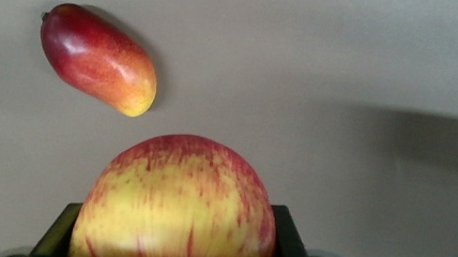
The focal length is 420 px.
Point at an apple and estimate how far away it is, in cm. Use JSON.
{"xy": [171, 250], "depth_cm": 11.3}
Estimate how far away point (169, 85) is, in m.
0.418
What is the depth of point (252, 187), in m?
0.136
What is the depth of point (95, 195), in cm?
13.0
